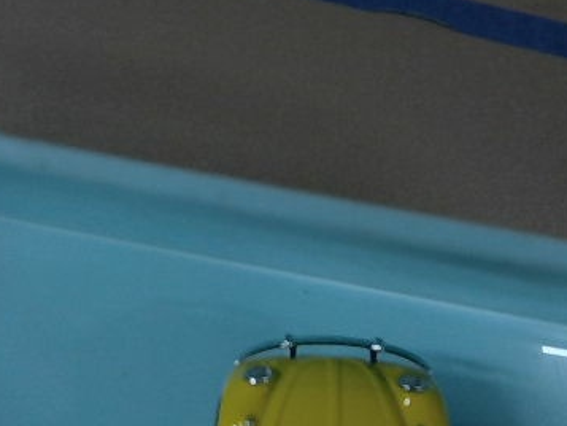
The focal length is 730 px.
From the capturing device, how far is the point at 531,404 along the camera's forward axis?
195mm

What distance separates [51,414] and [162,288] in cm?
4.6

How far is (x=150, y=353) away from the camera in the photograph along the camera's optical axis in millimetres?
197

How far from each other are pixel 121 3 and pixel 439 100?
0.304 feet

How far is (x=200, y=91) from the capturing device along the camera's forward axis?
205 mm

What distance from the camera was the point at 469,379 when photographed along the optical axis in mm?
196

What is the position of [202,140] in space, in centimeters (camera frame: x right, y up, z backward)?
(-2.3, 2.0, -20.4)

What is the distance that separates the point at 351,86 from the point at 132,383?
0.101m

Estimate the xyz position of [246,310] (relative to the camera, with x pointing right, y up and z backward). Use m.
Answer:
(-0.010, -0.026, -0.197)

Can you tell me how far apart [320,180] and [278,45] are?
3.9 centimetres

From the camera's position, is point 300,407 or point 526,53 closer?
point 300,407

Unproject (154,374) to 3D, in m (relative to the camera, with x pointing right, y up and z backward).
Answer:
(-0.035, -0.044, -0.197)

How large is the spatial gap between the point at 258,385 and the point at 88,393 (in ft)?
0.232

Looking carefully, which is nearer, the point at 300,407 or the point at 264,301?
the point at 300,407

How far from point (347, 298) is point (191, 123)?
65 millimetres

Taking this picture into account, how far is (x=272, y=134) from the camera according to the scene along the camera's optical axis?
0.204 metres

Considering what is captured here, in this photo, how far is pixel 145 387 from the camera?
0.197 meters

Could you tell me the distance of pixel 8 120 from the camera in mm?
206

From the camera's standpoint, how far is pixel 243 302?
198 millimetres

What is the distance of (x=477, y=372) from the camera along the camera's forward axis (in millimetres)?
196

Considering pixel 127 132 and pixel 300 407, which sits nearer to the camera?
pixel 300 407
